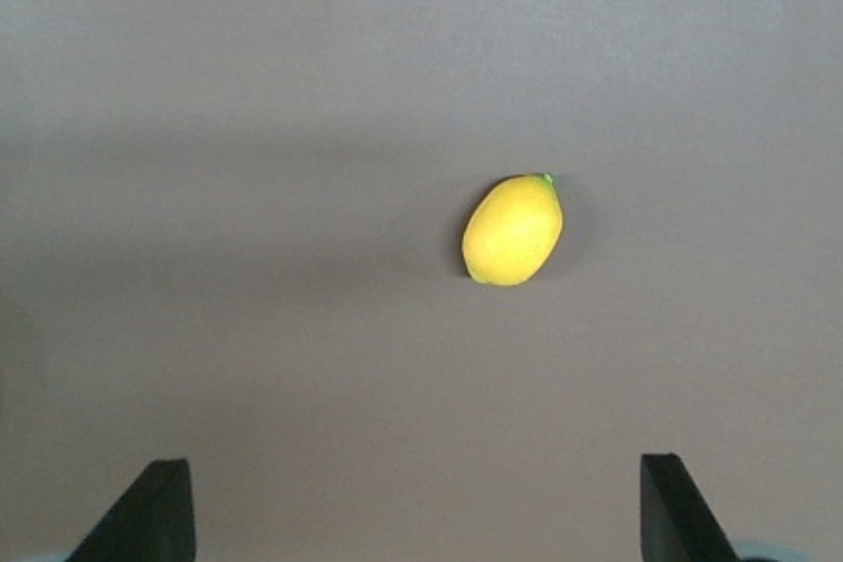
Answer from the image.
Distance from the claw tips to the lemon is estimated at 37.8 centimeters.
